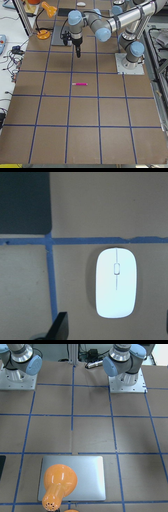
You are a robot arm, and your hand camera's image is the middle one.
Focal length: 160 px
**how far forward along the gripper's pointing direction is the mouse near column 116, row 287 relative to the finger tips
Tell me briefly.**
The mouse near column 116, row 287: 6.8cm.

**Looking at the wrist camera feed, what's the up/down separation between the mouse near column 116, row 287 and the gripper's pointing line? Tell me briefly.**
0.8cm up in the wrist view.

